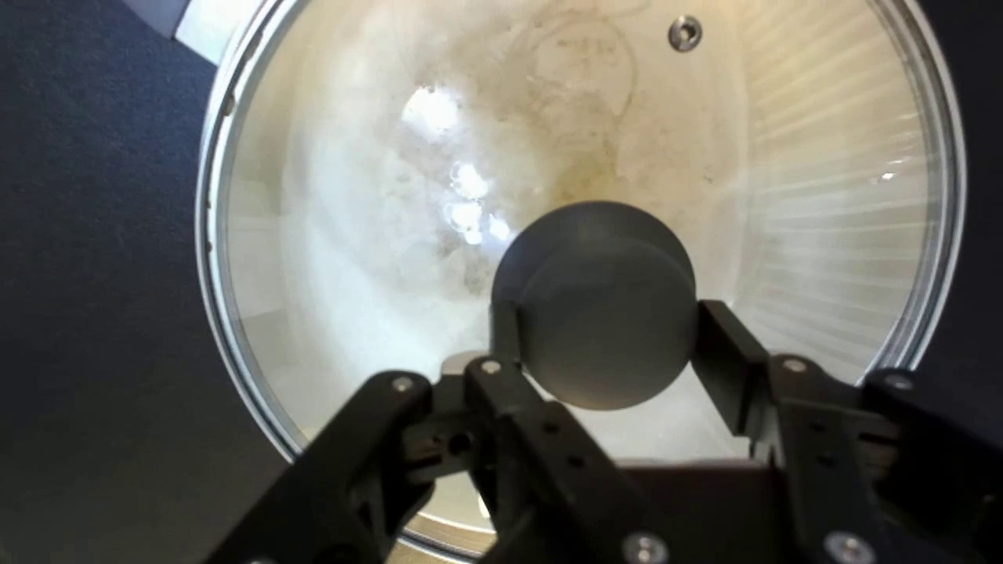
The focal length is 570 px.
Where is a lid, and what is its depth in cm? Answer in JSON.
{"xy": [426, 118], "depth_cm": 25.3}
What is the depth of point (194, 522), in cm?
33.4
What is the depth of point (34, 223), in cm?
26.6
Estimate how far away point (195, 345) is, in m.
0.29
